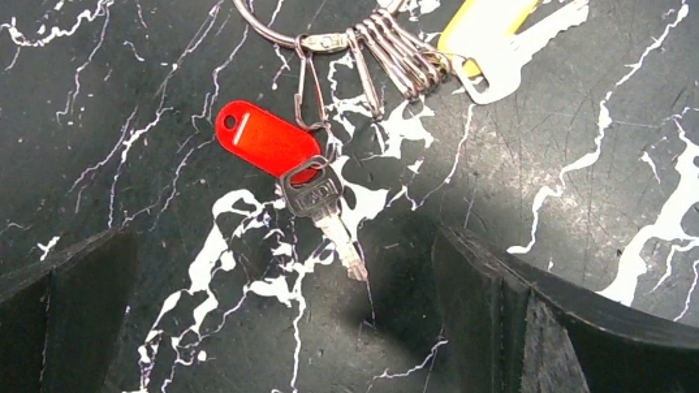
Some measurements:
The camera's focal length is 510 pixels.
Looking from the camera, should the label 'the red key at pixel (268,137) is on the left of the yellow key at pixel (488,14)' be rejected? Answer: No.
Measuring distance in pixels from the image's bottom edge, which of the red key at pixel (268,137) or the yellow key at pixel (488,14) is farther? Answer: The yellow key.
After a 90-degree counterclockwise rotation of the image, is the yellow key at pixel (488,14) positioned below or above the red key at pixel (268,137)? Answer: Above.
